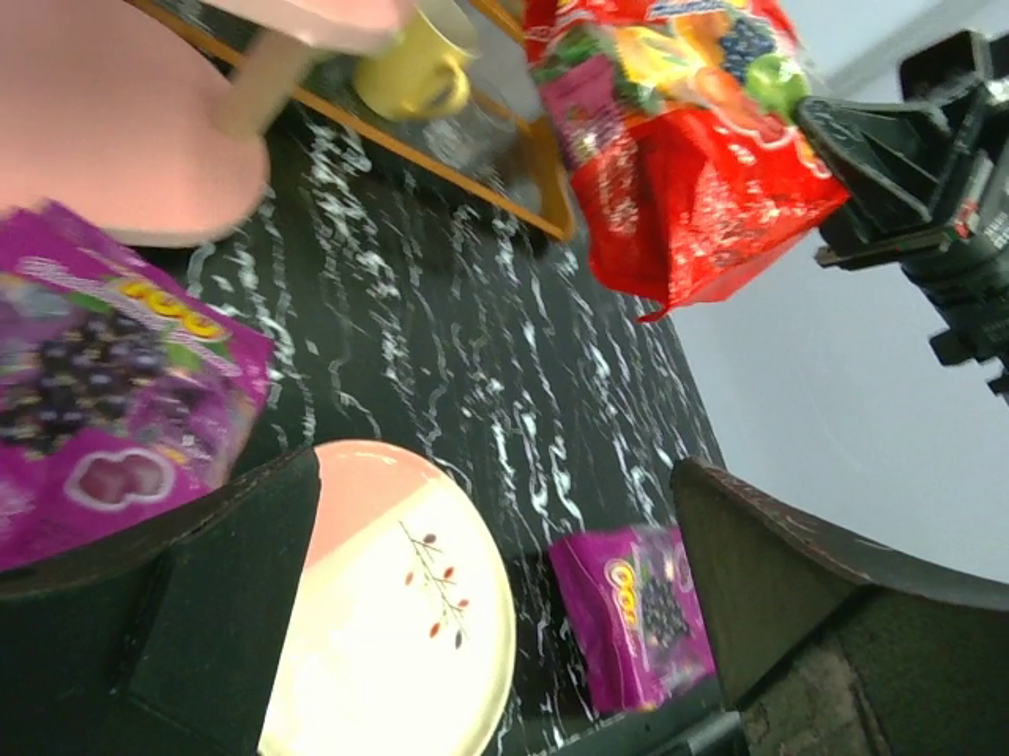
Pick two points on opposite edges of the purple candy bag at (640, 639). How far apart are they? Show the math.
Real size ≈ 12.8 cm
Edges: (611, 532), (658, 704)
Size in the image = √((658 − 611)² + (704 − 532)²) = 178 px
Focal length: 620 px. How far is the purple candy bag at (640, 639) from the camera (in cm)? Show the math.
Distance from the camera = focal length × real size / size in the image = 620 × 12.8 / 178 = 44.6 cm
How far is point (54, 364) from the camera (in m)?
0.250
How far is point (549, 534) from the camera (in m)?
0.524
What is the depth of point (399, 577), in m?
0.386
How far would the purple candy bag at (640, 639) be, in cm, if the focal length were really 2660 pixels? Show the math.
Distance from the camera = focal length × real size / size in the image = 2660 × 12.8 / 178 = 191.3 cm
